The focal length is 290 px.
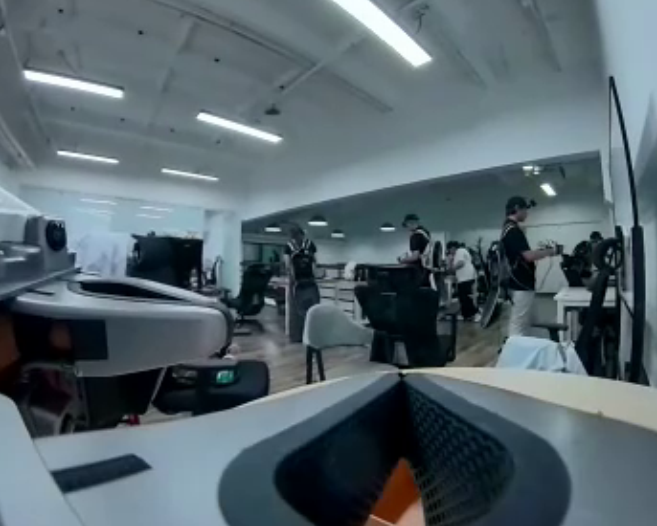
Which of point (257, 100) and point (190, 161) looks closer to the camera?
point (257, 100)

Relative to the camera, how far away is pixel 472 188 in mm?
4569

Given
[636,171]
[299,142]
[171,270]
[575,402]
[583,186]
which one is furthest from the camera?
[299,142]

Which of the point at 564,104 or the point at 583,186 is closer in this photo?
the point at 564,104

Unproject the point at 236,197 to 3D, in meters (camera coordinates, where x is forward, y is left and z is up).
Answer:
(6.410, 2.053, 1.387)

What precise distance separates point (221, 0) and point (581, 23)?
10.878 feet

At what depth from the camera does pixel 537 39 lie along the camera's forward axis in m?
1.80

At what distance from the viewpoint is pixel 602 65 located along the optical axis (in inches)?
55.03

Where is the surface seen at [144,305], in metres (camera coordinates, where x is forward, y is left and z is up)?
(0.145, 0.094, -0.022)

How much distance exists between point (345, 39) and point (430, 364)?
10.443ft

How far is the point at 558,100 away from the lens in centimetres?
207.0

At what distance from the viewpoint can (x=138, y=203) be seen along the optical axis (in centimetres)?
578.9

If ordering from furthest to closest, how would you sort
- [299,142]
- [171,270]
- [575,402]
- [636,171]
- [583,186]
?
[299,142] → [583,186] → [171,270] → [636,171] → [575,402]

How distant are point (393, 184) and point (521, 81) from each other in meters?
2.12

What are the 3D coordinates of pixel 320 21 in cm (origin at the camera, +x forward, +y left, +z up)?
(238.7, 21.4, 238.4)

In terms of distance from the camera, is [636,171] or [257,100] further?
[257,100]

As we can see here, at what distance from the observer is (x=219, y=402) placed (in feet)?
4.32

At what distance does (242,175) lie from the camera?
253.05 inches

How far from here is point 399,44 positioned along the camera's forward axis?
1.91 metres

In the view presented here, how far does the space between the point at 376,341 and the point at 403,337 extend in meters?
0.17

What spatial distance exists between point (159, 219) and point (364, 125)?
473.0 cm

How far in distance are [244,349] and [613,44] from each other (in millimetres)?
4307

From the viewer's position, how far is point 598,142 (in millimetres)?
1818
